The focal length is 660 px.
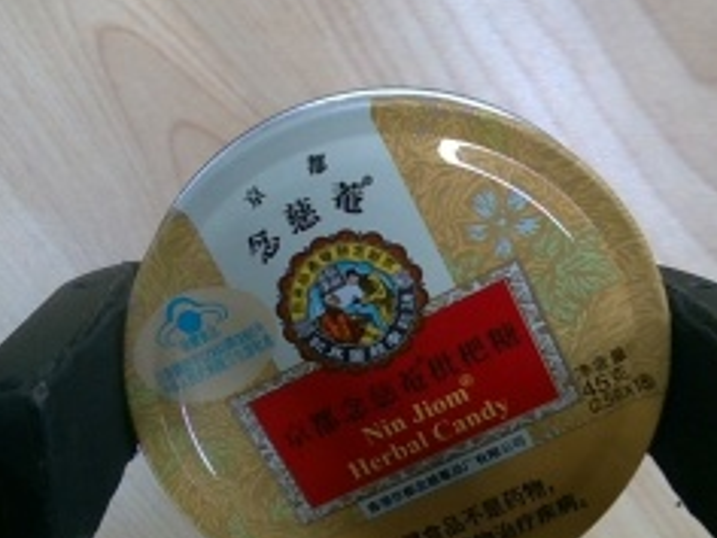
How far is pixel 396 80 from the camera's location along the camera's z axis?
0.549 ft

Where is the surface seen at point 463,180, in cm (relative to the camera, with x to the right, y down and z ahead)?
(1.2, -1.0, 7.5)

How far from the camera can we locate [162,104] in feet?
0.545

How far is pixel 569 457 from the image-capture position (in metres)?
0.083

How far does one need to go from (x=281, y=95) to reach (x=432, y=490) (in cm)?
11.4

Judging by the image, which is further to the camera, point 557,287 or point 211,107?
point 211,107

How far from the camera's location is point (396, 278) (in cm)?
7.7

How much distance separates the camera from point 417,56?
16.6 centimetres

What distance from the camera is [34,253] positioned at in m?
0.174

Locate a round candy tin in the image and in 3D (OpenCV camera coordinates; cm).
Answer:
(393, 344), at (0.4, 0.9, 7.8)

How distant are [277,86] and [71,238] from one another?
68 mm

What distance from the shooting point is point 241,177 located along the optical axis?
0.074 meters

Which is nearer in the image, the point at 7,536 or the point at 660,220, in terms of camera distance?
the point at 7,536

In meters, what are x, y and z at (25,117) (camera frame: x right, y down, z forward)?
(-0.086, -0.039, 0.166)

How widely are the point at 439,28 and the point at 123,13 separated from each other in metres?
0.079

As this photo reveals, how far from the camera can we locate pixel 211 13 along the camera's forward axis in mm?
162
